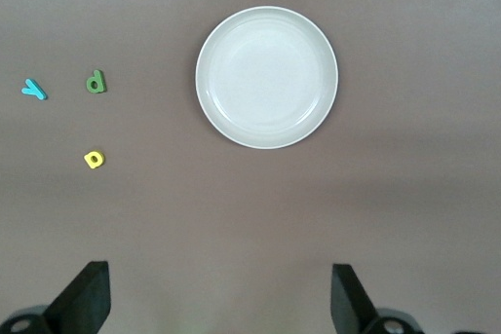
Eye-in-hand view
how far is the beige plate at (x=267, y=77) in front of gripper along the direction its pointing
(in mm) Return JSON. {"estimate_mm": 392}
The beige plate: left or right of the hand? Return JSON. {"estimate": "right"}
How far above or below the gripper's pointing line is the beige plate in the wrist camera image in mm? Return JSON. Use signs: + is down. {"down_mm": -98}
